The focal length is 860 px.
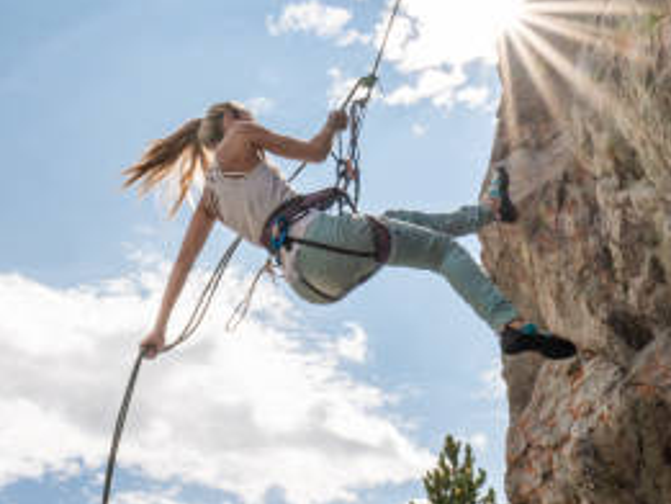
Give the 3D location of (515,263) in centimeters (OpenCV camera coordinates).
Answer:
(317, 17, 1528)

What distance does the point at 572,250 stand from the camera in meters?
13.4

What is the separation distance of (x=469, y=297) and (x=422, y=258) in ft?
1.87

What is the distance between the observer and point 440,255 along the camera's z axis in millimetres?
8069

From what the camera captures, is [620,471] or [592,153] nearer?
[620,471]

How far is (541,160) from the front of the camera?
14339 mm

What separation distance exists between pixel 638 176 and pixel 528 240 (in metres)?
3.05

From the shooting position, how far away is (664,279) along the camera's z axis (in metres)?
11.4

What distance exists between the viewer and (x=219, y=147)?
8109 mm

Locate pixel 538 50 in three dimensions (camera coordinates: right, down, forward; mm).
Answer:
(3451, -3439, 14467)

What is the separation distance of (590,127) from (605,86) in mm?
734

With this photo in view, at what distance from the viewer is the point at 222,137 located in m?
8.54

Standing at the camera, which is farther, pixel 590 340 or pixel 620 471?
pixel 590 340

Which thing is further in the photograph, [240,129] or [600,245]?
[600,245]

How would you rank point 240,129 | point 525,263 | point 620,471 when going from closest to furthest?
point 240,129, point 620,471, point 525,263

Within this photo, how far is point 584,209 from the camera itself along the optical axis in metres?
13.1

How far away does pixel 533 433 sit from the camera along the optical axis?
47.3 ft

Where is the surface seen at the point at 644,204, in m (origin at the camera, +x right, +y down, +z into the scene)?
(4.10, -0.65, 11.52)

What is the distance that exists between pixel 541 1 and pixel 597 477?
7575mm

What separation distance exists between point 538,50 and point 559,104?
1.18 meters

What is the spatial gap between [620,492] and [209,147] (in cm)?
638

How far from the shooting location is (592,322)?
1298cm

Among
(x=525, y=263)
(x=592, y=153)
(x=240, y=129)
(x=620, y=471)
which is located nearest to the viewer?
(x=240, y=129)
